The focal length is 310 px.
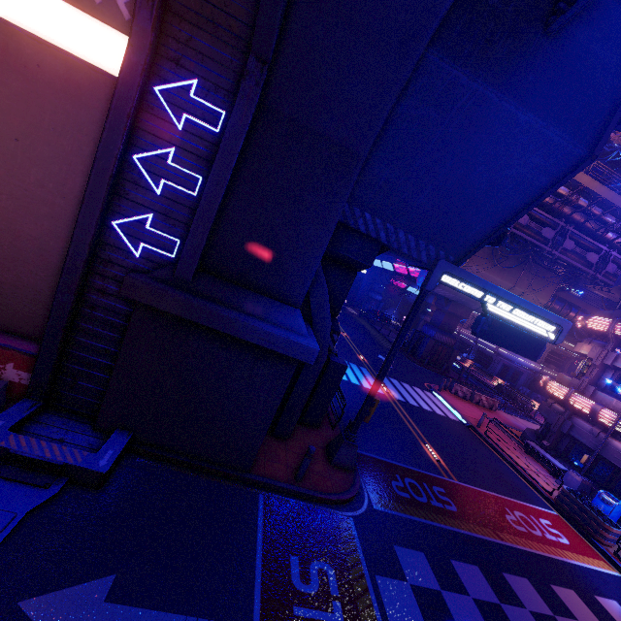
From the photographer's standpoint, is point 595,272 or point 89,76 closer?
point 89,76

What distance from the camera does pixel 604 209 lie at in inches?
987

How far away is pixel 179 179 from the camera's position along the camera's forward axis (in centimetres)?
668

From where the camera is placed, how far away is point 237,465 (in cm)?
805

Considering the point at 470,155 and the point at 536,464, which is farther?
the point at 536,464

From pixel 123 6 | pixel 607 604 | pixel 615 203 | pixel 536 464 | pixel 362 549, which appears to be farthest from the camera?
pixel 615 203

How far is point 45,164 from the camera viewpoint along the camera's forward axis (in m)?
6.74

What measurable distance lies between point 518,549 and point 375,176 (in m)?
12.8

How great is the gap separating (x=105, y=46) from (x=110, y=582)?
10209mm

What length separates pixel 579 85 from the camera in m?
7.02

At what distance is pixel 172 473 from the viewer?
7.39 meters

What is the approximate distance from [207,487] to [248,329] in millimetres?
4006

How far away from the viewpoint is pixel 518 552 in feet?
33.1

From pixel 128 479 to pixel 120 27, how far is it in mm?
9290

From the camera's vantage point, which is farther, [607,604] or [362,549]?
[607,604]

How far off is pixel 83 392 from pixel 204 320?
144 inches

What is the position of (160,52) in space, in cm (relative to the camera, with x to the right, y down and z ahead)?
(-295, -508, 612)

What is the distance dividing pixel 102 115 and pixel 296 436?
10213 mm

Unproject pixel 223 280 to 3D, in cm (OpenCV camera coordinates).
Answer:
(-204, -70, 731)

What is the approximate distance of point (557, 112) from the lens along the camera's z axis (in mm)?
7090

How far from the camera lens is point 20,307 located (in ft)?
24.1

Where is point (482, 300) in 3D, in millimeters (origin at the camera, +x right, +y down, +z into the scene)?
(5352, -317, 9648)

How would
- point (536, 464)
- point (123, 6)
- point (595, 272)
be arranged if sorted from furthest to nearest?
point (595, 272) → point (536, 464) → point (123, 6)
